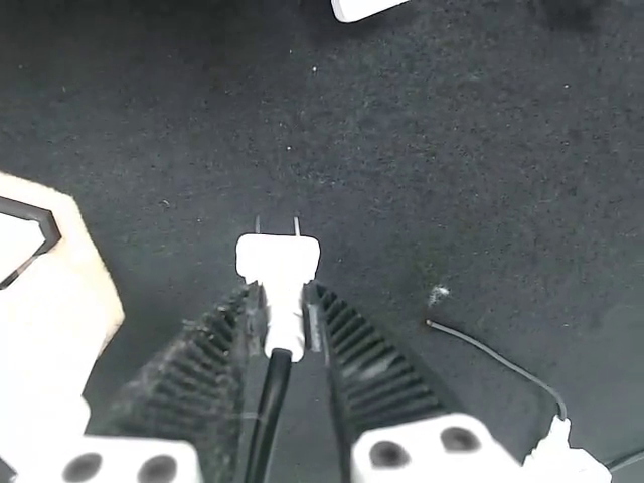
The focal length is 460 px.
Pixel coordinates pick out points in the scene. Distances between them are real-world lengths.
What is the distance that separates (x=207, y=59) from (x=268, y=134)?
0.037m

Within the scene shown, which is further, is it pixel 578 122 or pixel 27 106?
pixel 578 122

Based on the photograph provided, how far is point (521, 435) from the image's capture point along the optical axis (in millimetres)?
302

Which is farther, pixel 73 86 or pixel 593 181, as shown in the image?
pixel 593 181

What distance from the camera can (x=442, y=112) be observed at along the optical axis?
20.3 centimetres

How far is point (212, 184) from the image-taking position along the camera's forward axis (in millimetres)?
198

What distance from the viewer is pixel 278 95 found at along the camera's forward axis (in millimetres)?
188

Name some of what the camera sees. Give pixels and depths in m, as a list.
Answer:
- white plug [279,261]: 0.132 m

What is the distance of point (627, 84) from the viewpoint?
21.5 cm

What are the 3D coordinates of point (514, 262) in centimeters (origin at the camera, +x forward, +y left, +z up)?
(24.5, -10.6, -1.4)

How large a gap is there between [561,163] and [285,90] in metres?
0.141

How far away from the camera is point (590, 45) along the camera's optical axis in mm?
204

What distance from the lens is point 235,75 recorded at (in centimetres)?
18.2

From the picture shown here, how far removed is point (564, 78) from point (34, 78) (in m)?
0.221

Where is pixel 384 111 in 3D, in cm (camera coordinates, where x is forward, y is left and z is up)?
(19.9, -3.0, 5.4)

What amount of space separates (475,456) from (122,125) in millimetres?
169

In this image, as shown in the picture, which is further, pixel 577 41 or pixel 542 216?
pixel 542 216

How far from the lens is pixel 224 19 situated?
0.570 feet
